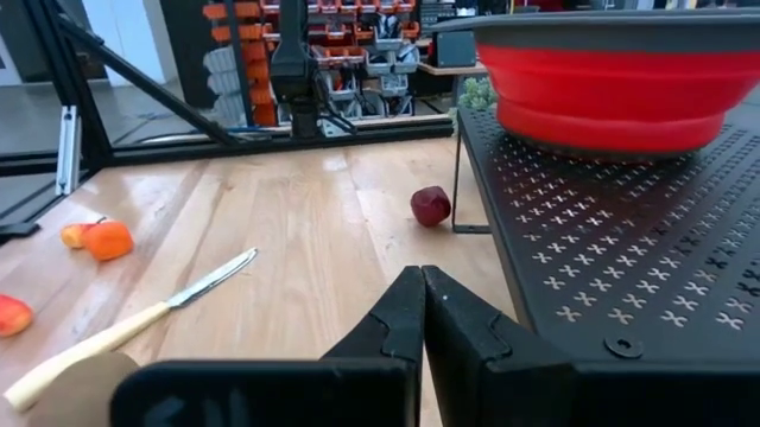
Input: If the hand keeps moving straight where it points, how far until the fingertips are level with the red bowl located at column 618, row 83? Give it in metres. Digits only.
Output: 0.113
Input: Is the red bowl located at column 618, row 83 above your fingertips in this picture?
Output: yes
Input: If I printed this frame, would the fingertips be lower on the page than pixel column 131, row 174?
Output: yes
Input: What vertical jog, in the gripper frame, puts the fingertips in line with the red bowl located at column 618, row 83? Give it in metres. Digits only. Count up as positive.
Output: 0.051
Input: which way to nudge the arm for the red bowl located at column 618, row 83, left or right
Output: right
